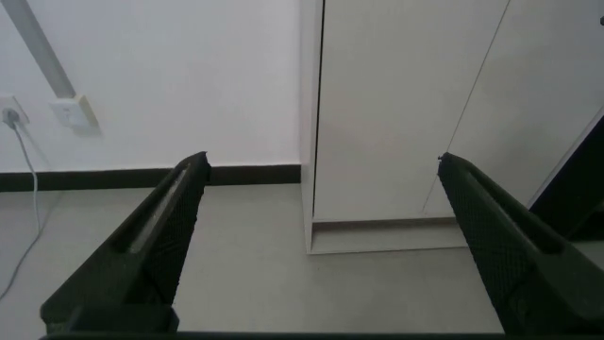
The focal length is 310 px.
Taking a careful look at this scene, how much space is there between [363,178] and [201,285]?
0.469 meters

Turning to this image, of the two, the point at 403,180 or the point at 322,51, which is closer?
the point at 322,51

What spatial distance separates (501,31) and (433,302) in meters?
0.594

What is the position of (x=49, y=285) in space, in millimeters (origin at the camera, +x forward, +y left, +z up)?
(738, 610, -269)

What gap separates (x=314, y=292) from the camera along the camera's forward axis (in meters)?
0.742

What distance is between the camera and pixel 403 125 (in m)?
0.556

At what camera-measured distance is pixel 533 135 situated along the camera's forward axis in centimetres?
59.2

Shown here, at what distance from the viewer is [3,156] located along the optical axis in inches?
34.21

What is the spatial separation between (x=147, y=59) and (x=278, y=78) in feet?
1.040

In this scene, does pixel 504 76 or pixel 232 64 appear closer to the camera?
pixel 504 76

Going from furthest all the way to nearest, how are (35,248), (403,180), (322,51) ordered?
(35,248)
(403,180)
(322,51)

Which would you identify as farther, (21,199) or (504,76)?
(21,199)

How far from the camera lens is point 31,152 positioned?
34.08 inches

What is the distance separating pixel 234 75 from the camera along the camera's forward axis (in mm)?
766

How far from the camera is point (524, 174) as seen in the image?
2.165 feet

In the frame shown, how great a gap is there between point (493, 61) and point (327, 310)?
599 millimetres

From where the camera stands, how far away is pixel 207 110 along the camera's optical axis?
0.822 m

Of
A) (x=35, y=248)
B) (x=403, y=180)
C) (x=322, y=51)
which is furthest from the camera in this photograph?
(x=35, y=248)

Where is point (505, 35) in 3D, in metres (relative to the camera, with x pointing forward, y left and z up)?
(0.464, -0.316, 0.215)

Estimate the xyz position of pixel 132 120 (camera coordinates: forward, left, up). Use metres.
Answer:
(0.825, 0.454, 0.148)

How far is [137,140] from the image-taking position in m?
0.863

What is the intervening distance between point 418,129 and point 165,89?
61.6cm

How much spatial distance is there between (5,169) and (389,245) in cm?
113.2
